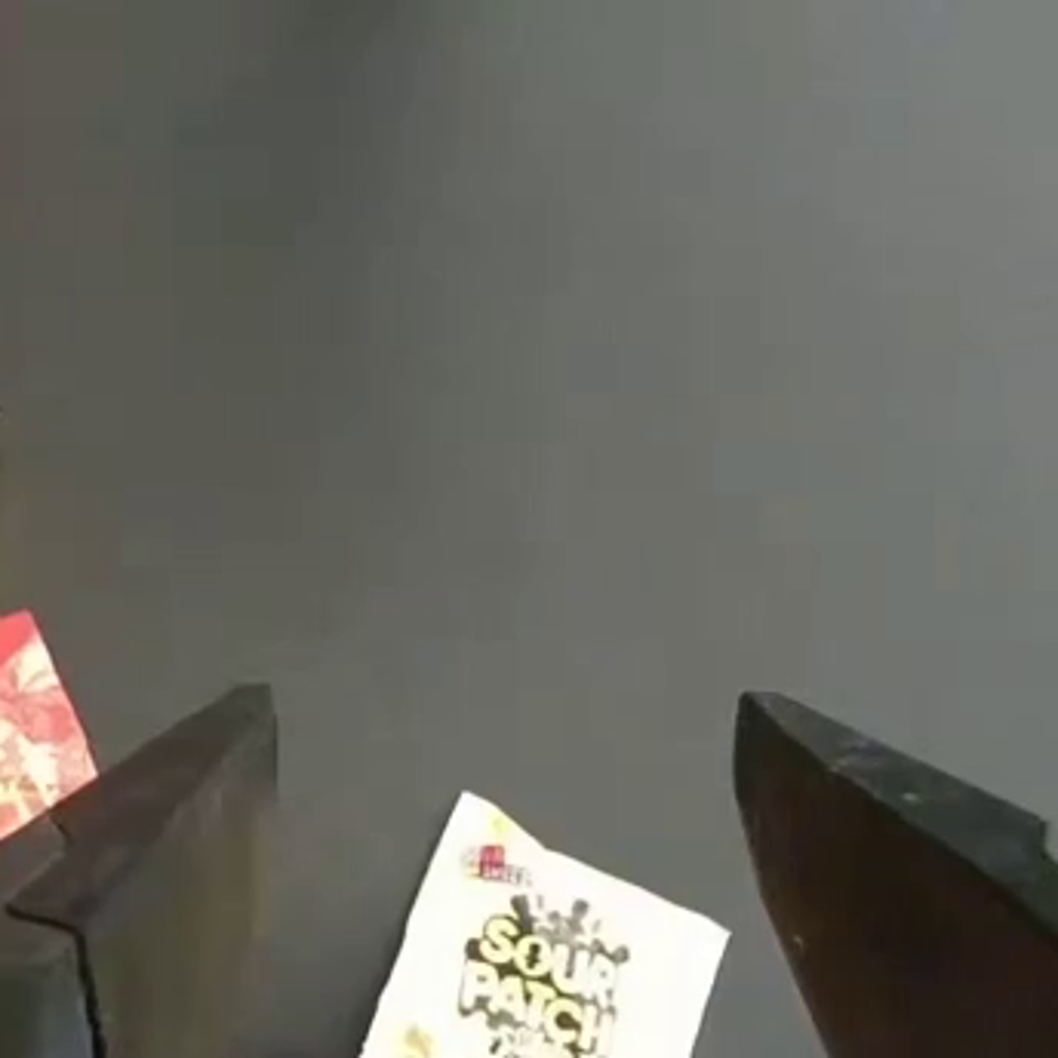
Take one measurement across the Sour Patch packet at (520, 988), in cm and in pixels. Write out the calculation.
True size ≈ 7.2 cm
Opposite edges: (404, 948), (692, 1047)
Size in pixels = √((692 − 404)² + (1047 − 948)²) = 305 px
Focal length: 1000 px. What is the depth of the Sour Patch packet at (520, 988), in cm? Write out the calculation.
Distance = focal length × true size / size in pixels = 1000 × 7.2 / 305 = 23.6 cm
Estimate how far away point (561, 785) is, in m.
0.261
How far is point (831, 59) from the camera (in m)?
0.401
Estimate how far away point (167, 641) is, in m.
0.258
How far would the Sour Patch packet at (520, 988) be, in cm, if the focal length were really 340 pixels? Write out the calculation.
Distance = focal length × true size / size in pixels = 340 × 7.2 / 305 = 8.0 cm
